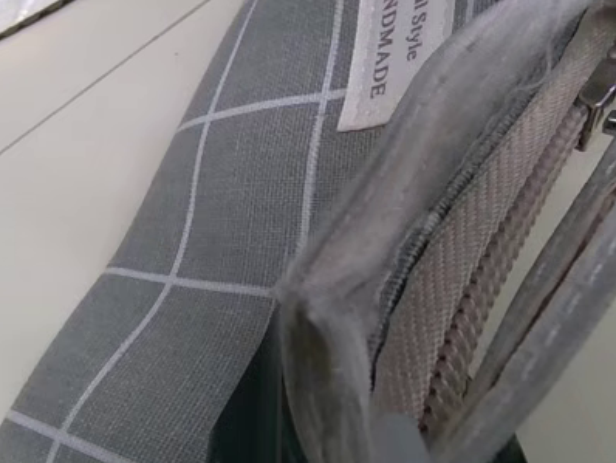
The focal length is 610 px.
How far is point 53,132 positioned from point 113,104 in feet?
0.078

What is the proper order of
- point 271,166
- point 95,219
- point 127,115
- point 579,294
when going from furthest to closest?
point 127,115
point 95,219
point 271,166
point 579,294

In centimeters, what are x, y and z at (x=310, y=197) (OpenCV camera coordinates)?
(0.0, -0.6, 10.7)

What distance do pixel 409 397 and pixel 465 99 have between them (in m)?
0.031

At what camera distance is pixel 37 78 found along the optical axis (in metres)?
0.243

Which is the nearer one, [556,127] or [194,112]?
[556,127]

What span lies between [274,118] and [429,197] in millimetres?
62

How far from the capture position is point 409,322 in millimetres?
63

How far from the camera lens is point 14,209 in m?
0.188

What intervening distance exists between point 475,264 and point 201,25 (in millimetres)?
188

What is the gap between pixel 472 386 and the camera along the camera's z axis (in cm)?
6.2

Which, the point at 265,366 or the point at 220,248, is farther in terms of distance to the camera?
the point at 220,248

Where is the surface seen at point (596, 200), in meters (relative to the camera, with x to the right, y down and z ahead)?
(0.029, -0.003, 0.063)

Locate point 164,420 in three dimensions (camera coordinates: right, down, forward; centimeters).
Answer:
(-2.4, 3.2, 10.1)

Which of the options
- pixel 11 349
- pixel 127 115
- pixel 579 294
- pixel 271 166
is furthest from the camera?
pixel 127 115

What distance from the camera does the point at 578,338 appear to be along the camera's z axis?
0.062 metres

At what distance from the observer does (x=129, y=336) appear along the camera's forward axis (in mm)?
120

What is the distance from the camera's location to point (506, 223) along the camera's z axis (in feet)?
0.216

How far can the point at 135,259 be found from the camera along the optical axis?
0.455ft

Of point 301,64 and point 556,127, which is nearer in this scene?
point 556,127

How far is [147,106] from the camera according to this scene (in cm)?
20.2

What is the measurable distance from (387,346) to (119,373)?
6.9 cm
